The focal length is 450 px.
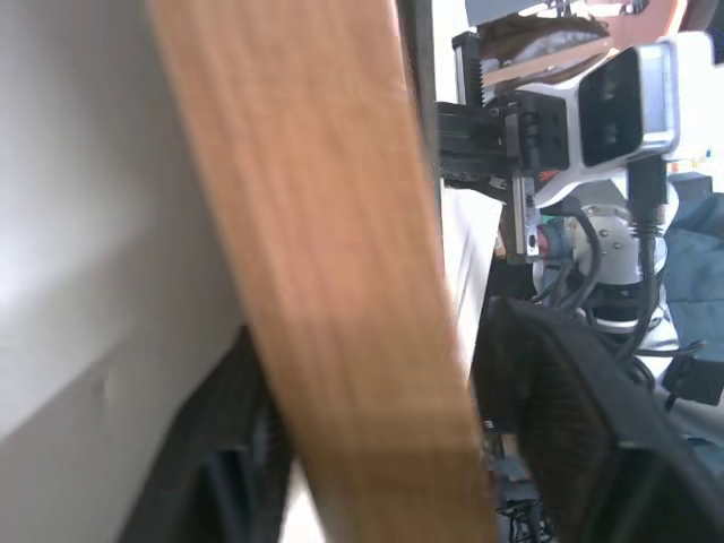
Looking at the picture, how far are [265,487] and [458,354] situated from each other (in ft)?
0.116

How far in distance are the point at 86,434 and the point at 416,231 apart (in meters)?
0.062

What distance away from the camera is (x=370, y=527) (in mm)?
70

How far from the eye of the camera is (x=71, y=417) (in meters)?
0.070

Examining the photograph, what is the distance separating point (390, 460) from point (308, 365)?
0.019 m

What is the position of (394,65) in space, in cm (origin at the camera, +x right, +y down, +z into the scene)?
(0.4, -2.8, 5.9)

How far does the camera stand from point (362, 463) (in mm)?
68

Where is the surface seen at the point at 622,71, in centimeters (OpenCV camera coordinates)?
(11.2, -8.7, 19.0)

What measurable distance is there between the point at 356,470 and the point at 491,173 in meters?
0.188

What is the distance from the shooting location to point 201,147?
0.062m

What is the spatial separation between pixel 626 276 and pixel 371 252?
12.68 inches

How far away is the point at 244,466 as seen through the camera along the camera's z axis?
6.1 cm

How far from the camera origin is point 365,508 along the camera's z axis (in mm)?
70

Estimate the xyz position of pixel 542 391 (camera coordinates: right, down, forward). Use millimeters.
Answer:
(30, 20, 75)

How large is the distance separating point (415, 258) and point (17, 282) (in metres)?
0.058

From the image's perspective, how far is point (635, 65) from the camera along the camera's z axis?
0.595ft

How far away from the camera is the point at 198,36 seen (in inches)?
2.31

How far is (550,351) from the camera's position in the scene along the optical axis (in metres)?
0.072
